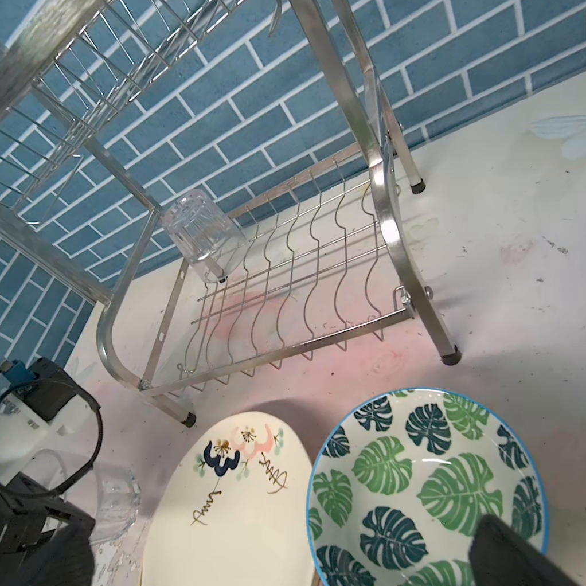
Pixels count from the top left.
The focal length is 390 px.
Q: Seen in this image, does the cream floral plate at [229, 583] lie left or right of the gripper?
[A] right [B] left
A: B
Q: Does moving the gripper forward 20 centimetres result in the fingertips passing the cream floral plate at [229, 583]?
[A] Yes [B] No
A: A
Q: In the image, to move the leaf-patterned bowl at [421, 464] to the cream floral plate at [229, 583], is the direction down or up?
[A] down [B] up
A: A
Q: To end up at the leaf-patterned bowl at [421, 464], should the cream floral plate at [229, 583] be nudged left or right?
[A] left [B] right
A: B
